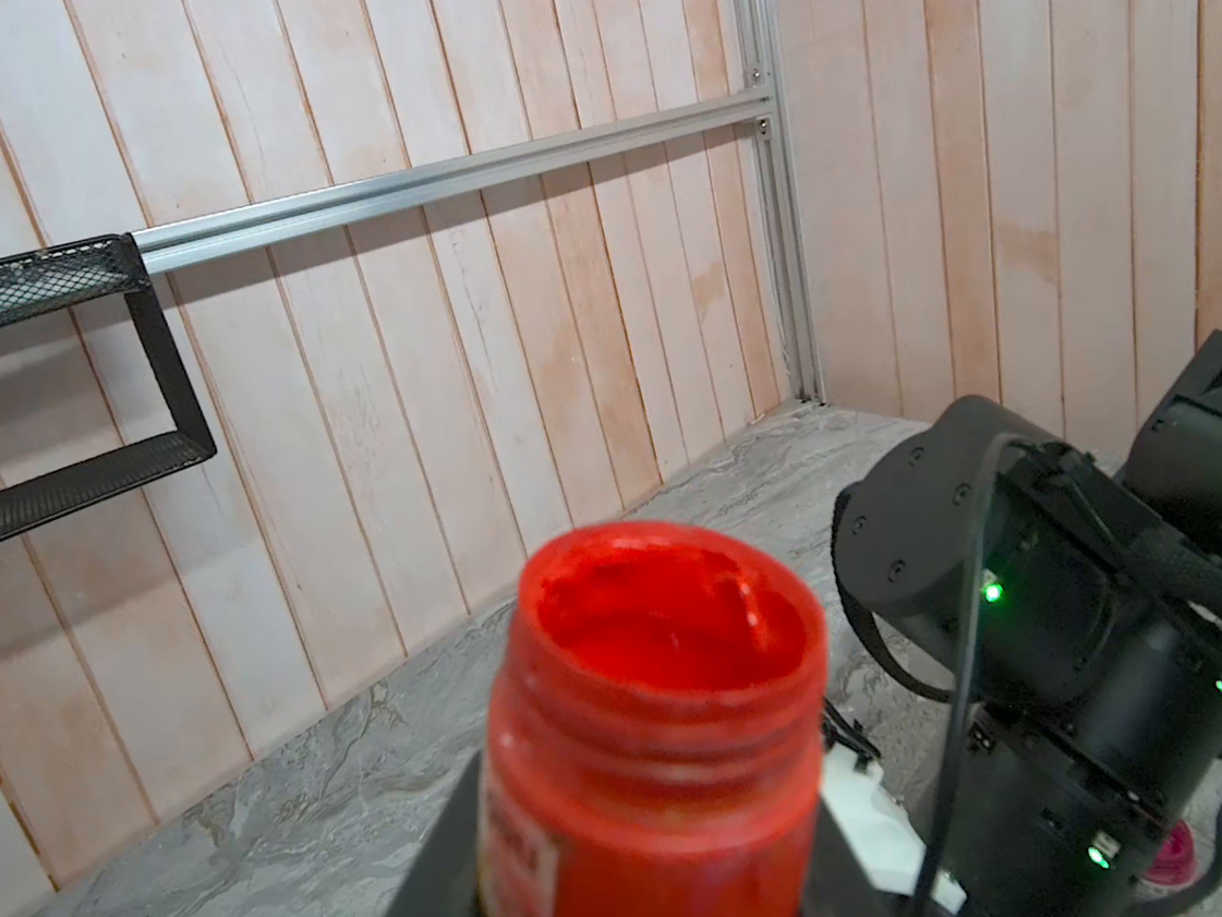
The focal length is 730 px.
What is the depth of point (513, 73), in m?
0.698
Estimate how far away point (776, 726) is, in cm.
5.9
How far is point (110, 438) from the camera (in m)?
0.519
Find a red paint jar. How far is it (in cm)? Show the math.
Location: (674, 903)
Edges: (486, 750), (819, 770)
Size in the image = √((819 − 486)² + (770 − 750)²) = 334 px
Physical size ≈ 2.8 cm
Distance from the camera = focal length × physical size / size in the image = 730 × 2.8 / 334 = 6.1 cm
